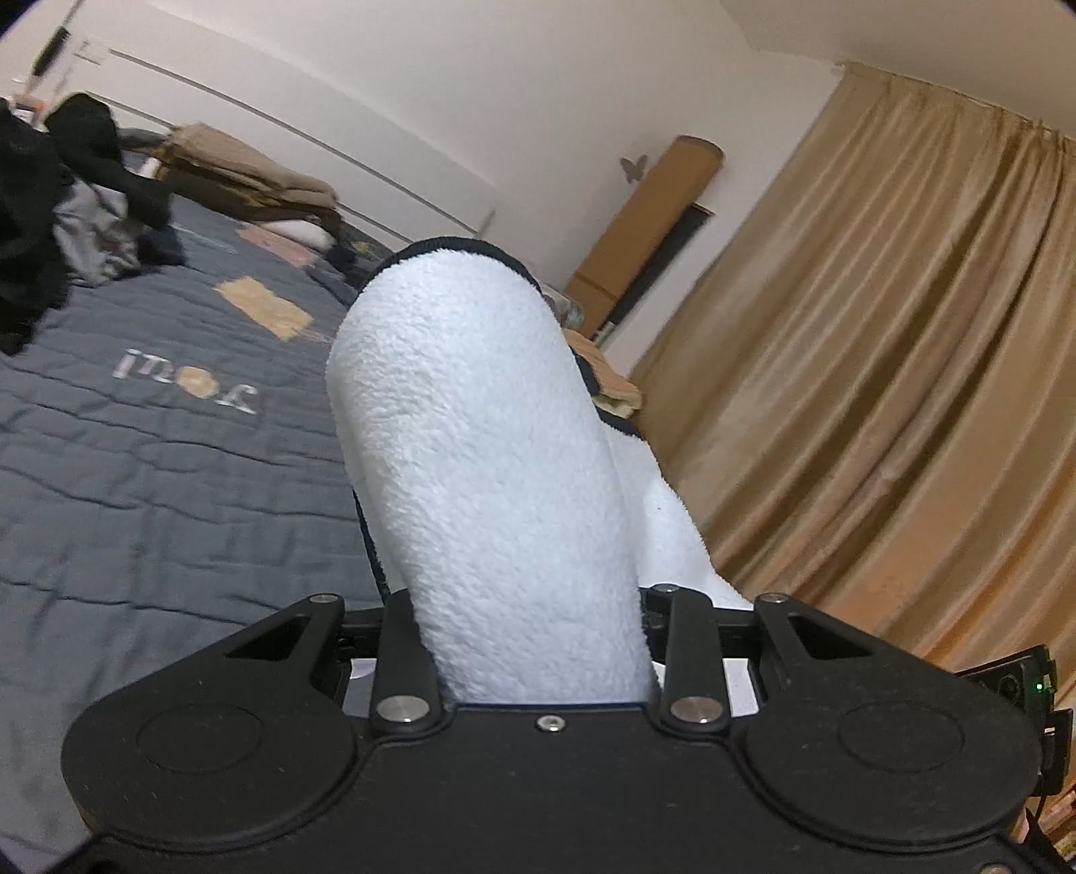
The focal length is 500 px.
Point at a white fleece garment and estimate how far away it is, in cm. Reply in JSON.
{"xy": [479, 459], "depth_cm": 9.1}
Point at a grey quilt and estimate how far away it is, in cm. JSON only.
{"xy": [177, 493], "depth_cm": 36.1}
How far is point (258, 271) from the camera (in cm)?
94.3
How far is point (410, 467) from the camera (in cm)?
9.2
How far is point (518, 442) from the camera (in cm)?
9.3
